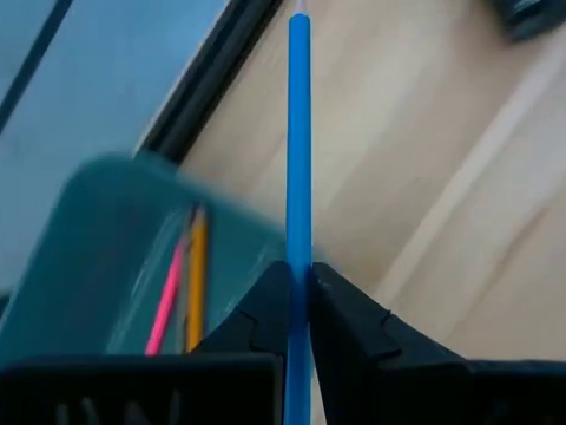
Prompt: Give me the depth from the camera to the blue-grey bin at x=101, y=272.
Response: ~8.7 in

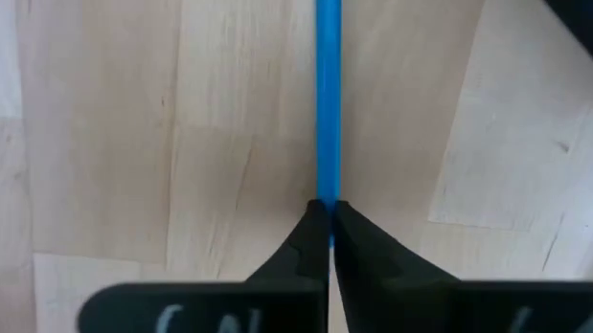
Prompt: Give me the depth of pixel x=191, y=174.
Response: ~3.7 in

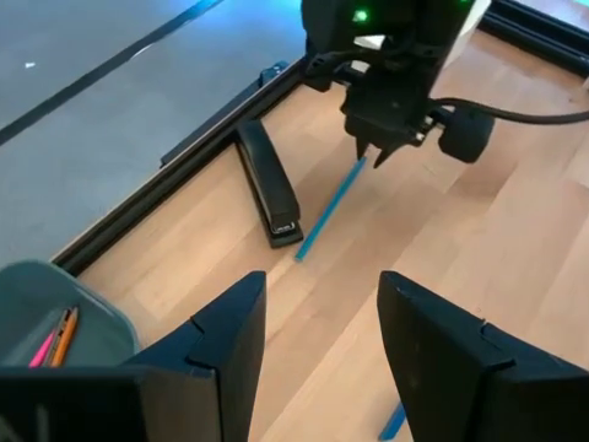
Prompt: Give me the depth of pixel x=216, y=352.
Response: ~2.5 in

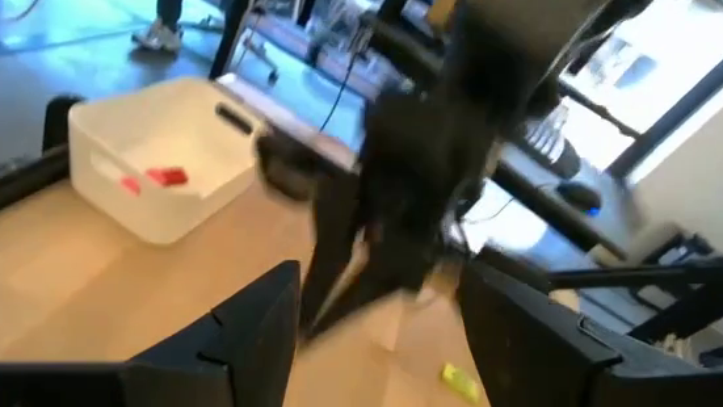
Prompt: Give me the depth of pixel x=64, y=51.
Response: ~77.8 in

